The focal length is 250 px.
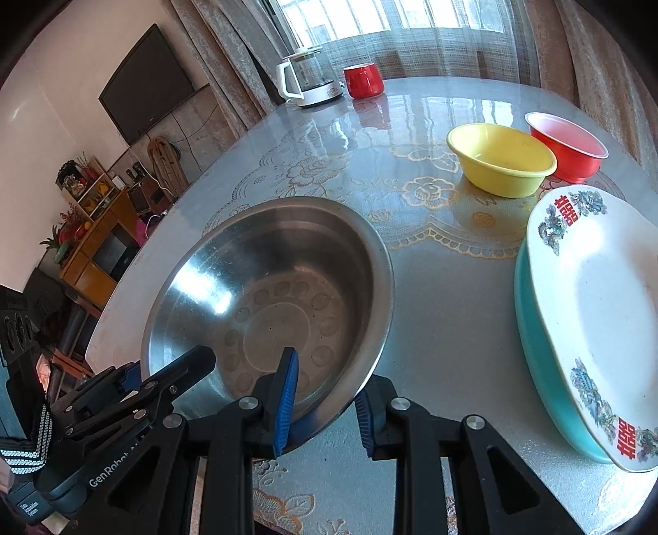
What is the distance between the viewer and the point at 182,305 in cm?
17.8

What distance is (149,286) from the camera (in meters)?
0.29

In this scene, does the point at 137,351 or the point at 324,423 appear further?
the point at 137,351

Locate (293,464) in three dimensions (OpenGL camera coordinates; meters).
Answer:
(-0.018, -0.105, -0.123)

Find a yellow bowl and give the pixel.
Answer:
(500, 164)

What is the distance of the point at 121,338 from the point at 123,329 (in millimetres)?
15

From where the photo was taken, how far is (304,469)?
0.394ft

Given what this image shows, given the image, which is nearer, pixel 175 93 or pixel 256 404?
pixel 256 404

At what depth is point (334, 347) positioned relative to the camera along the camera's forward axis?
0.15 metres

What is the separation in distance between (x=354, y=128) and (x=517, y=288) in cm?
36.7

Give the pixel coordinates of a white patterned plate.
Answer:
(596, 312)

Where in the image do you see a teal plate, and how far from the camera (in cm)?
[531,329], 10.6 cm

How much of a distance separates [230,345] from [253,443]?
0.13m

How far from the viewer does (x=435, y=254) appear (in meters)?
0.17

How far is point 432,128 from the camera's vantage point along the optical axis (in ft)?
0.97

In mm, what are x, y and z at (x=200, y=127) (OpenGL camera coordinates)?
(-777, 1012, -1227)

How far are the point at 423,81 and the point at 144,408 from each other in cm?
84.4

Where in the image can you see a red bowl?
[568, 144]

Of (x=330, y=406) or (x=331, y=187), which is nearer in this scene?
(x=330, y=406)

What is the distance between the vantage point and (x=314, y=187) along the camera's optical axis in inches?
11.09

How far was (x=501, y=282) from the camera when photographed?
14.3 cm
